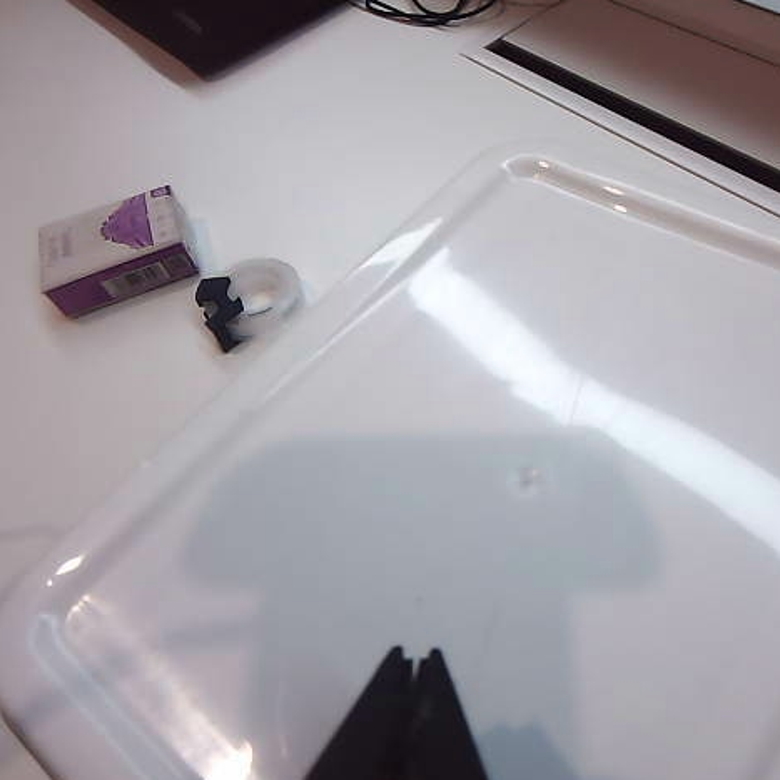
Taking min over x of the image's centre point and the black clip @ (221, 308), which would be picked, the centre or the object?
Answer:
the object
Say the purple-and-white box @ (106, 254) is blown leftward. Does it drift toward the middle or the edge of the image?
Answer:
the edge
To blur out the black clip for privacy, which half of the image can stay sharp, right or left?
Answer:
right
